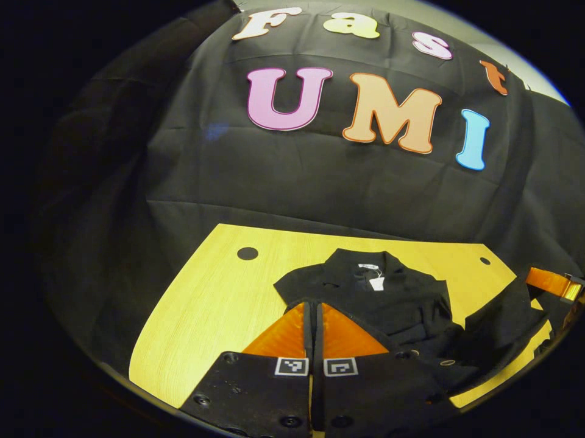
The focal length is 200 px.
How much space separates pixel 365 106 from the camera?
0.491 metres

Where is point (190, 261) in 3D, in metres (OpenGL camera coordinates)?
(-0.236, -0.108, -0.388)

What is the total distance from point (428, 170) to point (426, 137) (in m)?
0.137

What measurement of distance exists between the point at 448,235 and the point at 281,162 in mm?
760

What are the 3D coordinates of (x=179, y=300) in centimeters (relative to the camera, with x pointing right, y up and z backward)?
(-21.4, -16.6, -28.2)

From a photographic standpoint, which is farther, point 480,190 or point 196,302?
point 480,190

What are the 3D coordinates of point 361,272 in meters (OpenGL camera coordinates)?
(0.150, -0.134, -0.390)

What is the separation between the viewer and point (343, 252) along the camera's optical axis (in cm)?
45.7

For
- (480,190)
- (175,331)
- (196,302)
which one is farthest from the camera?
(480,190)

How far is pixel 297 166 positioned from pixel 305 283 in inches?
17.28

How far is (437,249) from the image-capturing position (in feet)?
1.687

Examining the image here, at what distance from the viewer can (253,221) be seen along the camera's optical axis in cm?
73.0

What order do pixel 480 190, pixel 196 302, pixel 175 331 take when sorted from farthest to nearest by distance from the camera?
pixel 480 190
pixel 196 302
pixel 175 331

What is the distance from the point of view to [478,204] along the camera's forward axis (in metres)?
0.536

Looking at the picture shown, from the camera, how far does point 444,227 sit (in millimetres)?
616

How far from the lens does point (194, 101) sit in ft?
1.808

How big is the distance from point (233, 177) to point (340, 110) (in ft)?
1.487

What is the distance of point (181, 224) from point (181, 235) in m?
0.062

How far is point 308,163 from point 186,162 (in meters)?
0.475

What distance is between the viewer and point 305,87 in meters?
0.503

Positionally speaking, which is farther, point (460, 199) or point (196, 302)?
point (460, 199)

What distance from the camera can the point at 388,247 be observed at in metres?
0.524
